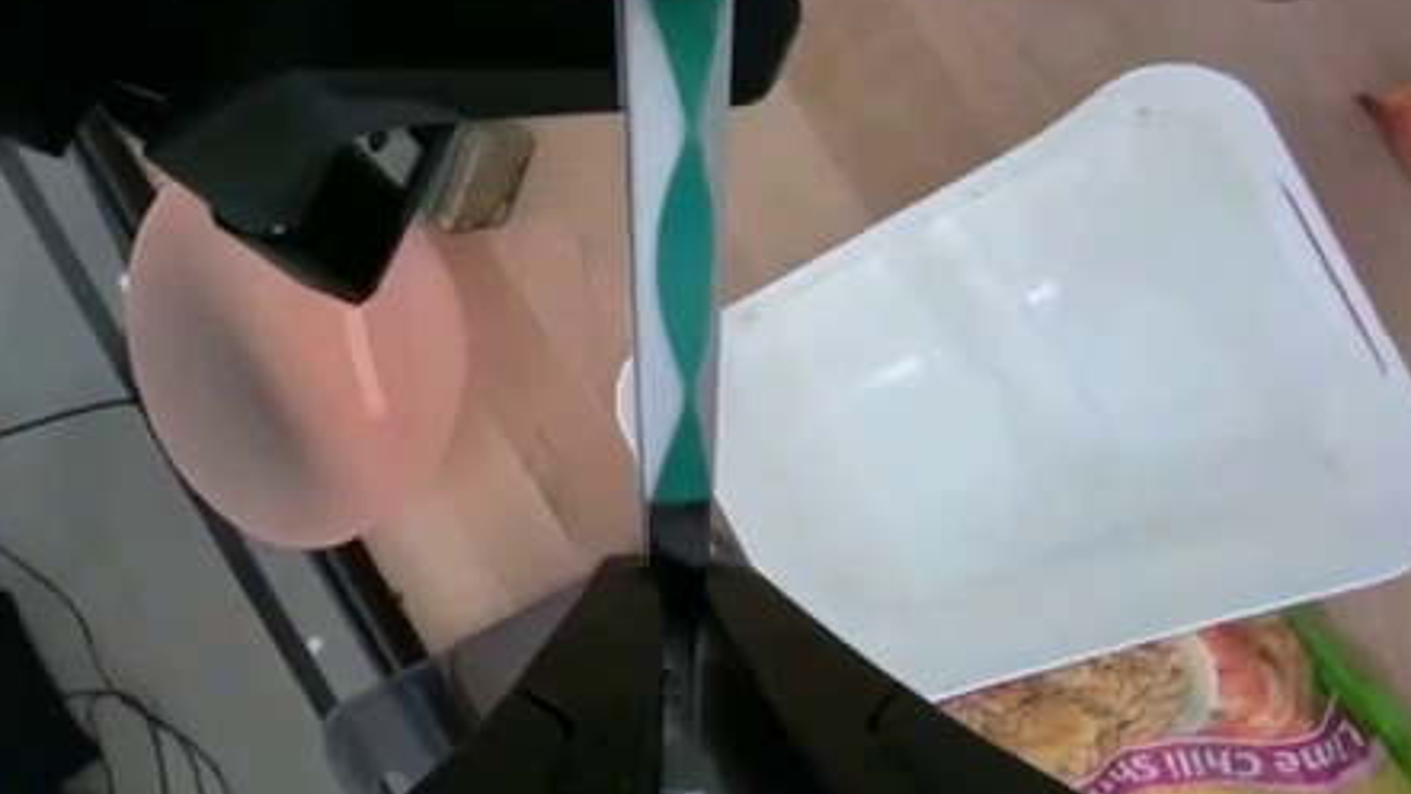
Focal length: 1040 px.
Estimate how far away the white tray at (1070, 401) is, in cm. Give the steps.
Physical size ≈ 15.6 cm
Edges: (933, 197), (1173, 635)
Size in the image = sqrt((1173 - 933)^2 + (635 - 197)^2) = 499 px
Distance from the camera = focal length * physical size / size in the image = 1040 * 15.6 / 499 = 32.5 cm
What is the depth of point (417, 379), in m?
0.48
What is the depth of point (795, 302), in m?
0.38
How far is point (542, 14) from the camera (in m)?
0.11
